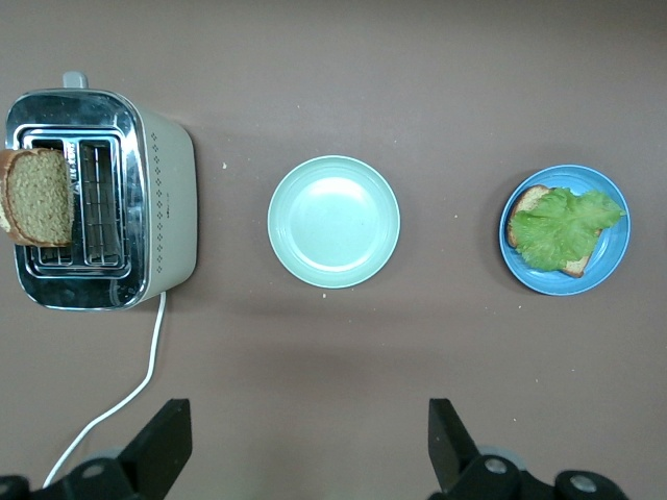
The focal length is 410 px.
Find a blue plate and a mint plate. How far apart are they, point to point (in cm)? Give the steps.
Blue plate: pixel (615, 255), depth ≈ 60.7 cm
Mint plate: pixel (334, 221), depth ≈ 62.2 cm
Difference across the image ≈ 43.0 cm
Depth difference = 62.2 - 60.7 = 1.5 cm
Distance = √(difference across the image² + depth difference²) = √(43.0² + 1.5²) = 43.0 cm
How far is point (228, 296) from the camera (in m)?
0.65
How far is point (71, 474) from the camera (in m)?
0.10
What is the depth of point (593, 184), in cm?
61.0
